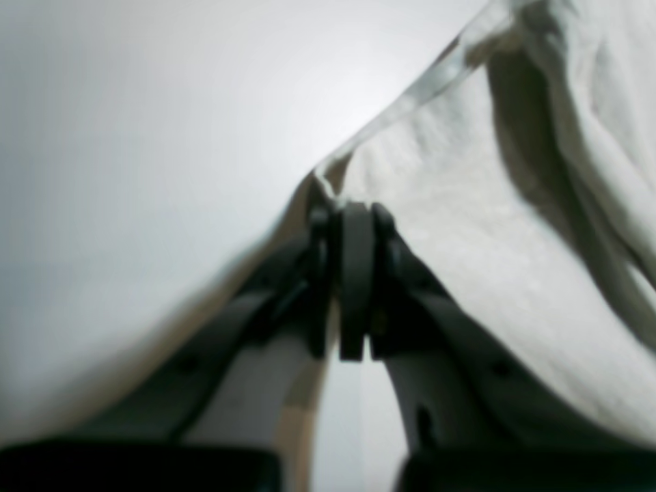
**Question:** Tell me which of the spot at pixel x=36, y=74 and the t-shirt at x=512, y=240 sits nearer to the lens.
**Answer:** the spot at pixel x=36, y=74

**Question:** What distance separates the t-shirt at x=512, y=240 from the spot at pixel x=44, y=221? [cm]
**Answer:** 17.1 cm

**Question:** How far does the camera sit from the spot at pixel x=436, y=214? [cm]
**Answer:** 14.8 cm

**Question:** What's the camera's distance to the spot at pixel x=44, y=221? [cm]
**Answer:** 10.9 cm

**Question:** Check whether the spot at pixel x=366, y=294 lies at a greater depth than the spot at pixel x=205, y=191.
**Answer:** nope

**Question:** Measure how far the spot at pixel x=36, y=74 and the spot at pixel x=241, y=316 are from each other. [cm]
**Answer:** 9.9 cm

**Question:** Length of the straight line joining the spot at pixel x=436, y=214 and the spot at pixel x=366, y=294? [cm]
**Answer:** 6.8 cm

